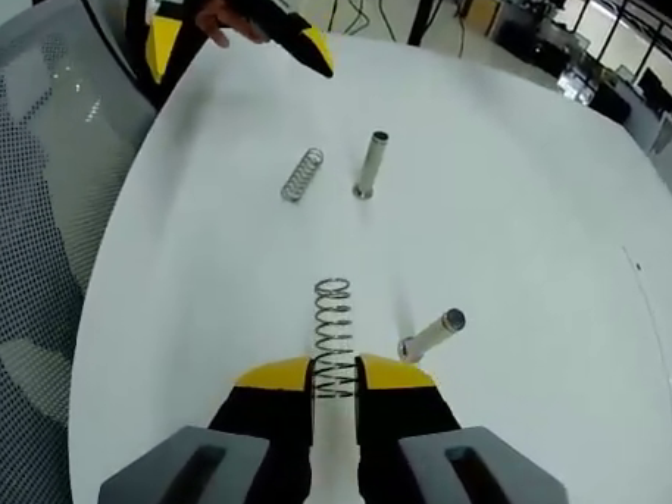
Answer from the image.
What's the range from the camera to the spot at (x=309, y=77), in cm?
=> 35 cm
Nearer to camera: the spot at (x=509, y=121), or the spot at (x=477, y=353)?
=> The spot at (x=477, y=353)
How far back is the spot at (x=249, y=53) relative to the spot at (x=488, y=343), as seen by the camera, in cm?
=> 18 cm
